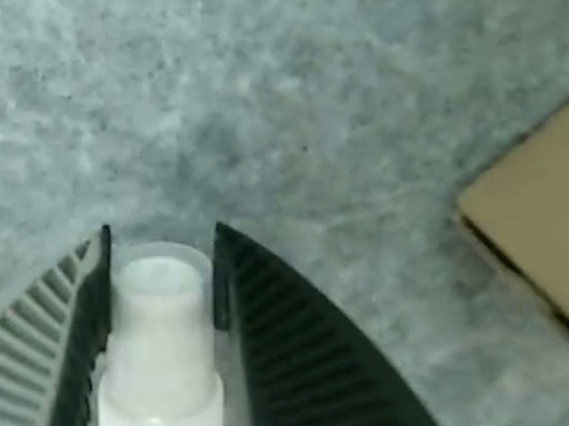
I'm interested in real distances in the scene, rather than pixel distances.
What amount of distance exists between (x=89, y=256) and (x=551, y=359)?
0.349 ft

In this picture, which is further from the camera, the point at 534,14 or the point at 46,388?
the point at 534,14

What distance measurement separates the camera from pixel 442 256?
0.499ft

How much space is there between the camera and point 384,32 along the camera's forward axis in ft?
0.43

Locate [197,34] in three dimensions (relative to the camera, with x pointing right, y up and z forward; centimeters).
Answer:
(-1.6, 3.3, 12.5)

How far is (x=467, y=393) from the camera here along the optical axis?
16.7 centimetres

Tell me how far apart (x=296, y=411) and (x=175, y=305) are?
4.1 centimetres

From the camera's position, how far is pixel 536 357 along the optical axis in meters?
0.17

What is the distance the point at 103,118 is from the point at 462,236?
7.8 cm

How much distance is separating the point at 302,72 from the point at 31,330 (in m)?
0.07

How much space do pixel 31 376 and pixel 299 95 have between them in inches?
2.78

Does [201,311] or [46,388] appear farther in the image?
[201,311]

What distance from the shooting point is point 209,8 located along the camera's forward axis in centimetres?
12.4

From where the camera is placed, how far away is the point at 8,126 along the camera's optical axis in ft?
0.42

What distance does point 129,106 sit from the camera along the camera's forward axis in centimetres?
12.9

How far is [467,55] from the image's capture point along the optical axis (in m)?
0.13

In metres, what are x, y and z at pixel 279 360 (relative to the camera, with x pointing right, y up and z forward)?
(-0.001, -0.022, 0.103)

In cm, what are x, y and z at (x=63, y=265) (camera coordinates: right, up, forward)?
(-3.9, -1.0, 12.0)

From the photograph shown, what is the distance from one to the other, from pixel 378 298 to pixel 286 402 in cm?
6.3

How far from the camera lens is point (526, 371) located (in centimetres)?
16.6
